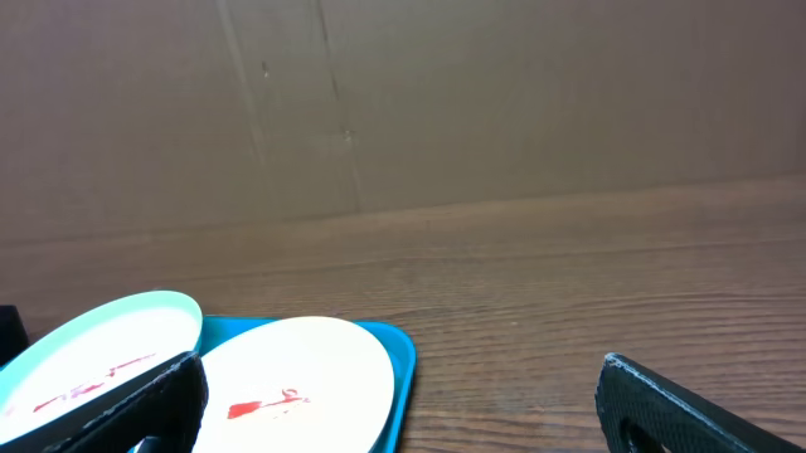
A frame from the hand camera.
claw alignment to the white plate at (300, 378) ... left: 8.3cm / down: 18.3cm
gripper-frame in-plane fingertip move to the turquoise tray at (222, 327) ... left: 17.9cm / down: 19.2cm
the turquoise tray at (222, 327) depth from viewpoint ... 40.8cm
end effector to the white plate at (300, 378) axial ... 18.0cm
